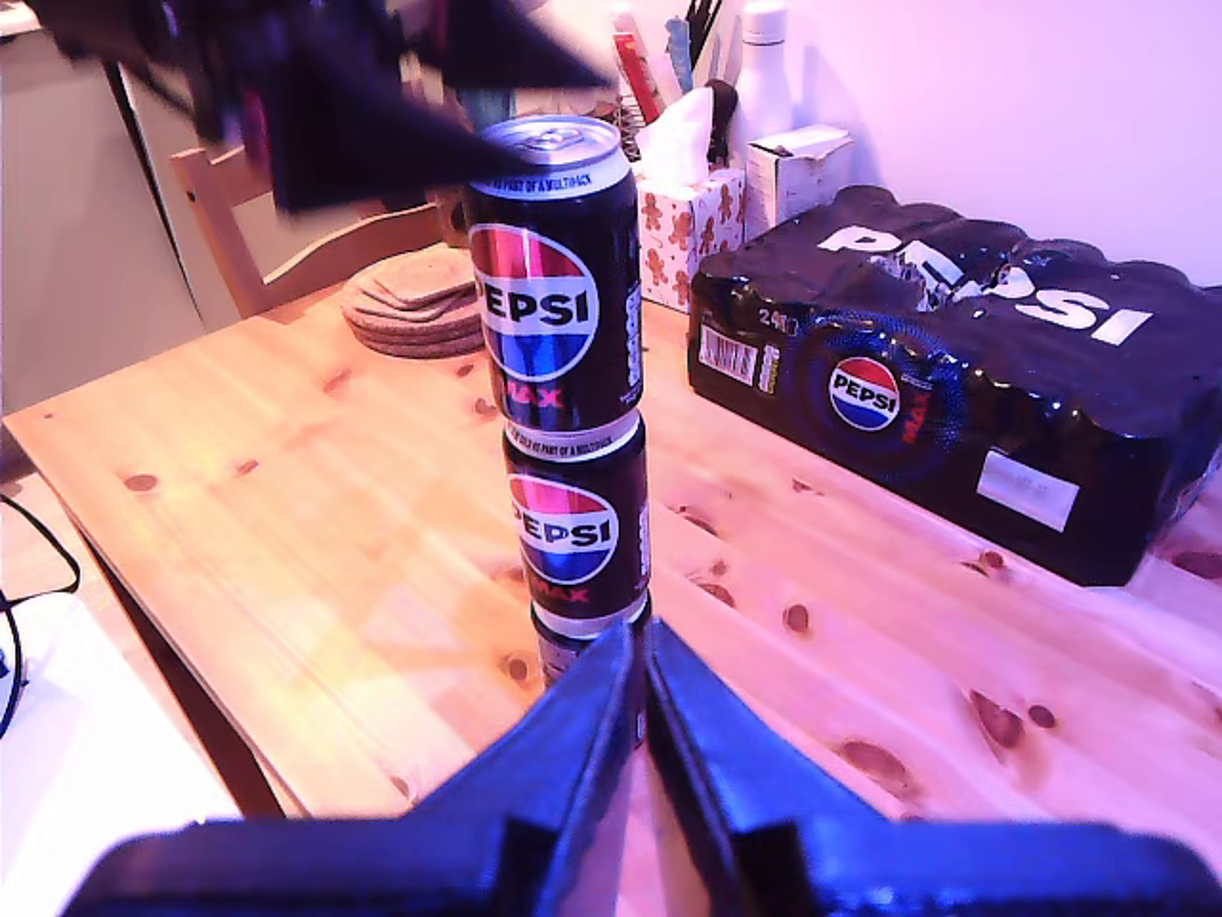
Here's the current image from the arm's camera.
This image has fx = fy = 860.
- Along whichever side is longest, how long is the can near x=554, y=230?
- I make the can near x=554, y=230 about 115 mm.
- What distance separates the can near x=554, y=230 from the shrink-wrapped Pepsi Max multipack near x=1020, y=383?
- Approximately 392 mm.
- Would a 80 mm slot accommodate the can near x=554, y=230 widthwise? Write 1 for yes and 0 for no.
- 1
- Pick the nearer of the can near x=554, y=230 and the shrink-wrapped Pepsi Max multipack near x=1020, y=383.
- Going with the can.
